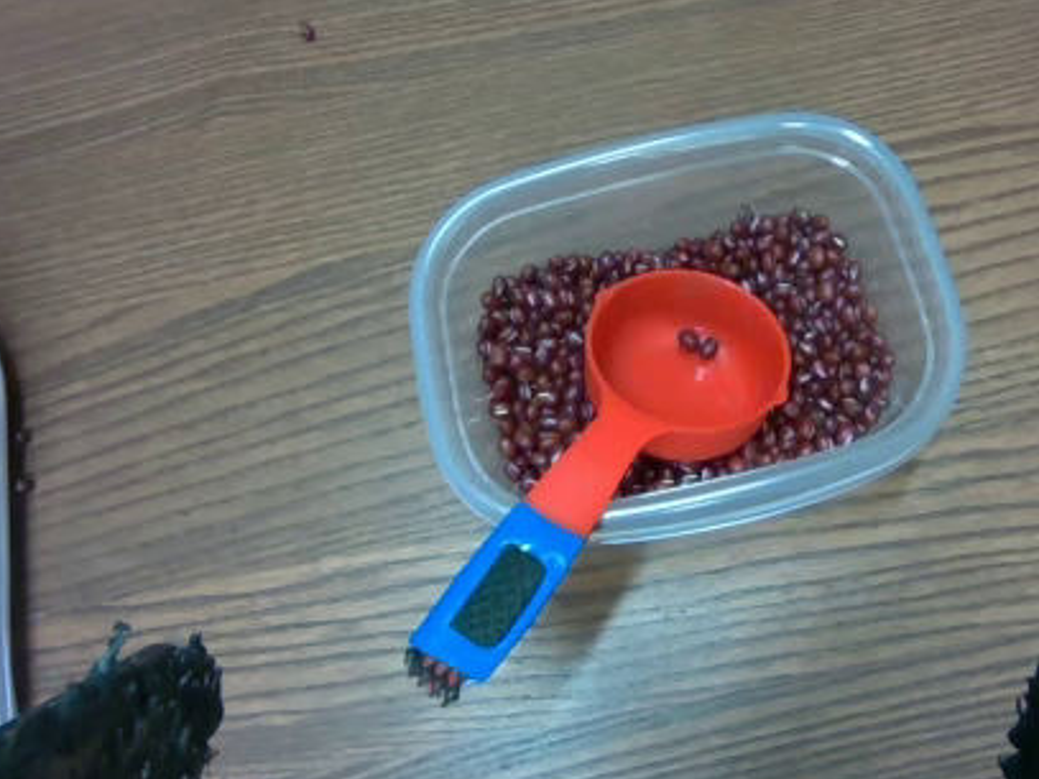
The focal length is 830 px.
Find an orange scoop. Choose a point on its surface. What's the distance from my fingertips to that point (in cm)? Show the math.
Where the fingertips would meet: at (624, 691), depth ~ 9.5 cm
Orange scoop: at (642, 374), depth ~ 27.9 cm
Ahead = object depth - fingertip depth = 27.9 - 9.5 = 18.4 cm
Right of the fingertips ~ 0.6 cm
Down from the fingertips ~ -3.9 cm
Straight-line distance = sqrt(ahead**2 + right**2 + down**2) = sqrt(18.4**2 + 0.6**2 + (-3.9)**2) = 18.8 cm
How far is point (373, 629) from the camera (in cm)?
30.0
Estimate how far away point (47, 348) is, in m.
0.341
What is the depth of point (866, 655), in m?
0.284
